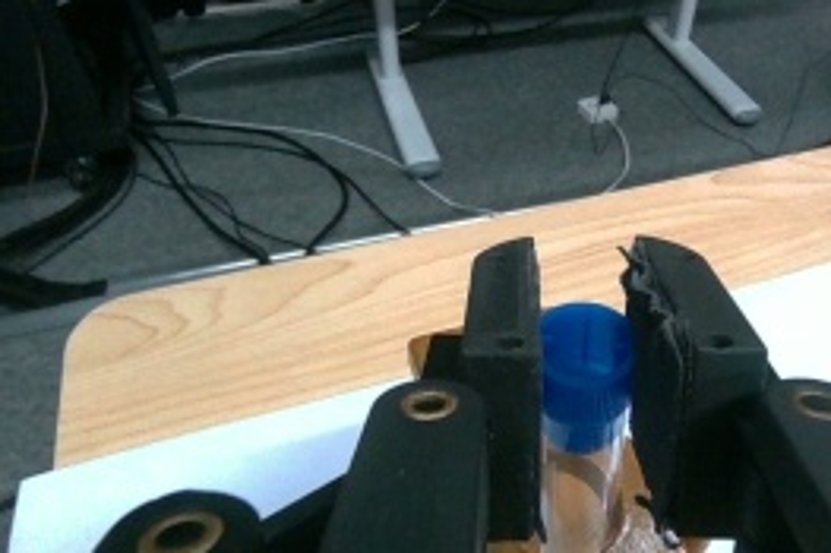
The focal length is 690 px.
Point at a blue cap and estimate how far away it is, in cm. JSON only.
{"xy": [586, 330], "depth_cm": 9.4}
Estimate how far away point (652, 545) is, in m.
0.10
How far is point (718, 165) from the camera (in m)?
1.42
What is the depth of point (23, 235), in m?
1.14
